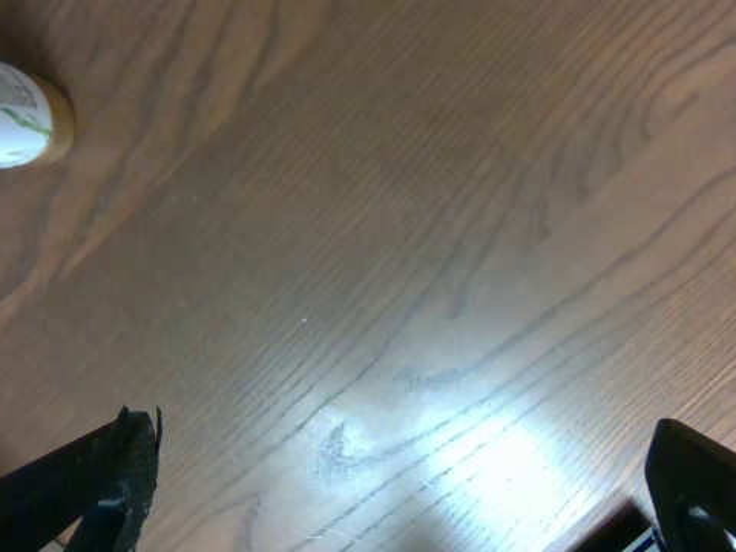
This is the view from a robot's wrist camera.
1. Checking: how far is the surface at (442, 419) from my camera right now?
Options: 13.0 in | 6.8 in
13.0 in
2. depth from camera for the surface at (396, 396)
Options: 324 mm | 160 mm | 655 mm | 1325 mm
324 mm
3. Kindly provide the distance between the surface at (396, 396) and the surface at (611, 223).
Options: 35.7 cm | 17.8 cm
17.8 cm
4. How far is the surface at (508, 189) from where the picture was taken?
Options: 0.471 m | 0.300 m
0.300 m
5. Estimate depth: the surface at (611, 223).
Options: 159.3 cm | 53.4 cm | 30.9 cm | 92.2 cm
30.9 cm
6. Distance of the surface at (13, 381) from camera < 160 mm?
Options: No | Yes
No
